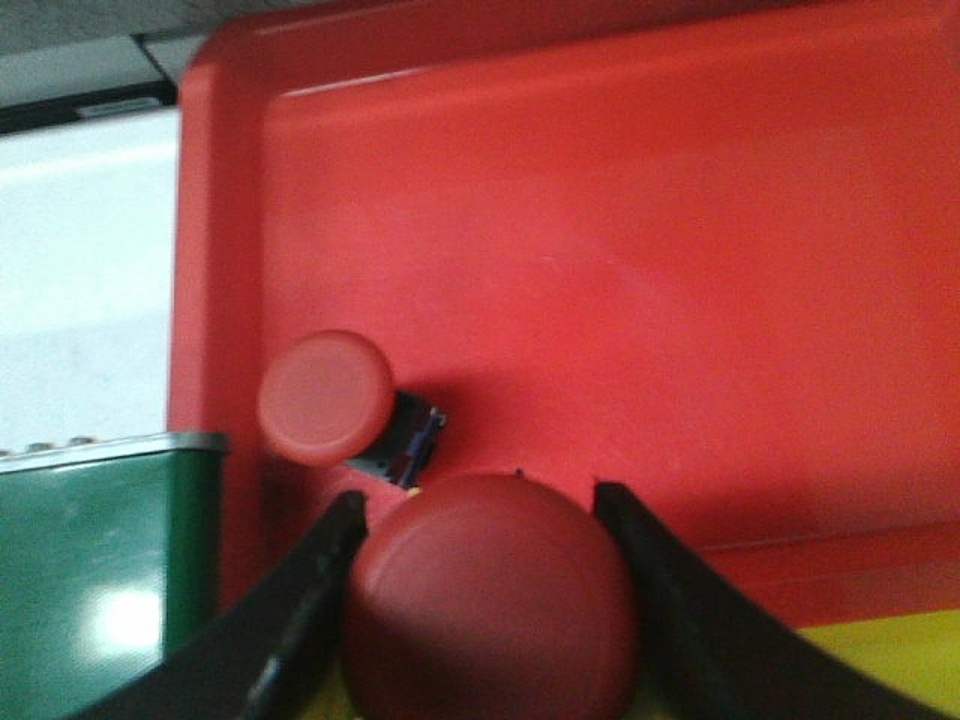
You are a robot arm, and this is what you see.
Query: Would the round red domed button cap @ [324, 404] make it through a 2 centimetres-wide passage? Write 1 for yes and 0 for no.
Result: 0
